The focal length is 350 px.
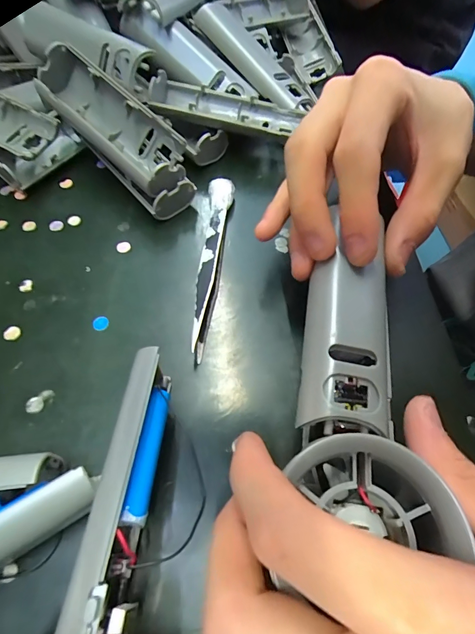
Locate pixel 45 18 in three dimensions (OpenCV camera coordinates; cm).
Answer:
(-13.1, -20.3, 23.9)

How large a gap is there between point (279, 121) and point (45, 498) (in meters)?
0.255

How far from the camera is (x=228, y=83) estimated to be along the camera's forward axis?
0.812 feet

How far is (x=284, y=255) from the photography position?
0.215 metres

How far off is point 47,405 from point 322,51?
0.350 meters

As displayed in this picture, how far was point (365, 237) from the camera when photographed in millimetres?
141

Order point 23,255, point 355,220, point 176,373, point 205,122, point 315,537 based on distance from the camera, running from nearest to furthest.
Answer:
point 315,537, point 355,220, point 176,373, point 23,255, point 205,122

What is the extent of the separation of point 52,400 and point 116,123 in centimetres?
17.6

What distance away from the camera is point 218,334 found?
0.190 meters

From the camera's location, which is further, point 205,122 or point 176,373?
point 205,122

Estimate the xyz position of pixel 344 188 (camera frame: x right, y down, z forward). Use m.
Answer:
(0.044, -0.053, 0.144)

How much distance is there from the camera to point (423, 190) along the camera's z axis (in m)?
0.163

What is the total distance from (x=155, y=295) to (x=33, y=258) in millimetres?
81

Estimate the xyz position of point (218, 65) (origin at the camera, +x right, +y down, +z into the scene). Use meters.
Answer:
(-0.013, -0.176, 0.246)

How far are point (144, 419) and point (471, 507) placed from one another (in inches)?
4.46

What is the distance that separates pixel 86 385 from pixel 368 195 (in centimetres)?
15.6

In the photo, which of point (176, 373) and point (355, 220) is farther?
point (176, 373)

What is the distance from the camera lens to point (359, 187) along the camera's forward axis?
0.459 feet

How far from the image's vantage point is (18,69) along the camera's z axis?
25.7 cm

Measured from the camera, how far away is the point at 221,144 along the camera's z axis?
24.4cm

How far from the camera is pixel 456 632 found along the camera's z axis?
0.218ft

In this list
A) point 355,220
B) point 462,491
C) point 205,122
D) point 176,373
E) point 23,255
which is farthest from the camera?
point 205,122

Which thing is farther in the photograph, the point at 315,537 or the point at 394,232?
the point at 394,232
